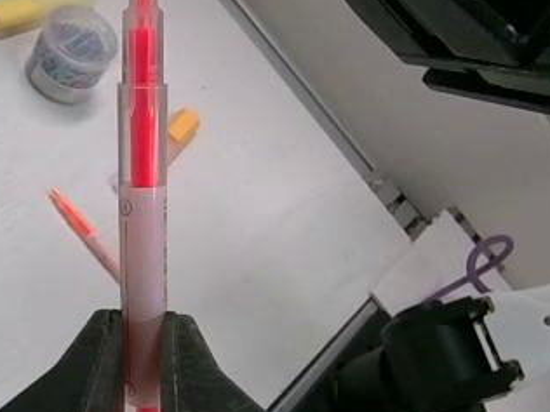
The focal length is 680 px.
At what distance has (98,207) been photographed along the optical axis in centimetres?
51.5

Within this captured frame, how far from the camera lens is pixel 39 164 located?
0.501 metres

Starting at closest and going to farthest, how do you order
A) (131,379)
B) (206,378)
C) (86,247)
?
(206,378)
(131,379)
(86,247)

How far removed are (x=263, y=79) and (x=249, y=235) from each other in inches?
7.93

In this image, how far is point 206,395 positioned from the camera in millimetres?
93

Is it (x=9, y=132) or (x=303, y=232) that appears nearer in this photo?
(x=9, y=132)

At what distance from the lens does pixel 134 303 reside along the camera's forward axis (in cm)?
13.7

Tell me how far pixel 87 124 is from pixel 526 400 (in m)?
0.510

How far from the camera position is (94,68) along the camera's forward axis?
521 mm

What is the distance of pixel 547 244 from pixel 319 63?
1.037 ft

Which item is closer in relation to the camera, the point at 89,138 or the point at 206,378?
the point at 206,378

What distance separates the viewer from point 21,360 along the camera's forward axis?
0.418 meters

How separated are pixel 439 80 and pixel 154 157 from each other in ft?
0.278

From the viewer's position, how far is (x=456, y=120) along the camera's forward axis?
763mm

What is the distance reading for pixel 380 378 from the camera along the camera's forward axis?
1.683ft

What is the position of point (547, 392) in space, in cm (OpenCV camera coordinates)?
(28.0, 19.5, 74.1)

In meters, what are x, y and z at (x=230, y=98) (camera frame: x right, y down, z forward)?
(-0.045, -0.105, 0.675)

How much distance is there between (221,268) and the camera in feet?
1.835

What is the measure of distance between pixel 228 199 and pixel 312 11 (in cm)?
28.9

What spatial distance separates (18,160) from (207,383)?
0.437 metres

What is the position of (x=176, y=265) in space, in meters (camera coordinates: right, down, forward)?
(-0.078, 0.047, 0.533)

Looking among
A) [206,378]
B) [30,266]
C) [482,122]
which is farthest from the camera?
[482,122]

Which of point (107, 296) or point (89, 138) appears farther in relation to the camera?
point (89, 138)
